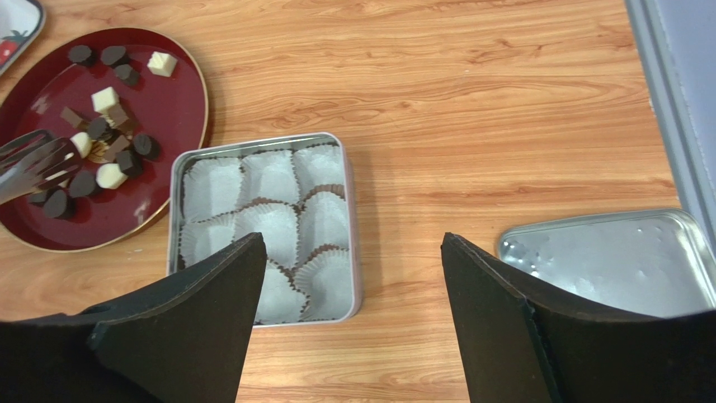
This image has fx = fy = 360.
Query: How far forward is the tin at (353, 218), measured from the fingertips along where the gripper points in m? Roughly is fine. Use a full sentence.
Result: The forward offset of the tin at (353, 218) from the gripper's fingertips along the gripper's axis is 0.14 m.
